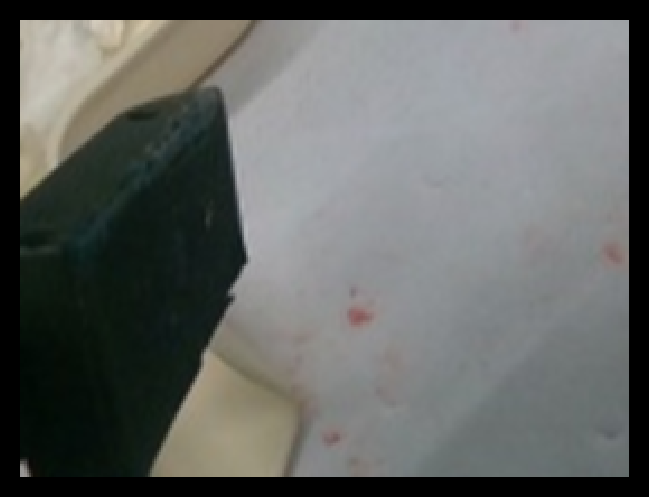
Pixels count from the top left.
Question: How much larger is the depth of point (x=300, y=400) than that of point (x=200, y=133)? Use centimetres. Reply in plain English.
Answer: Around 4.2 centimeters deeper.

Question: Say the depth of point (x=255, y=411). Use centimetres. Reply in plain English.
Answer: I'd estimate 14.6 centimeters.

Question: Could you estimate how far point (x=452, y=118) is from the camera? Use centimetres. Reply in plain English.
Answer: 15.4 centimeters, roughly.

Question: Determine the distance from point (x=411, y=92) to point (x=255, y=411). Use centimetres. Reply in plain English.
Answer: Looks like 6.7 centimeters.

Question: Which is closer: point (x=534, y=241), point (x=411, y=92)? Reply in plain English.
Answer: That's point (x=534, y=241).

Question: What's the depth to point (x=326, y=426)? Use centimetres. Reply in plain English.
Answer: It's about 14.0 centimeters away.

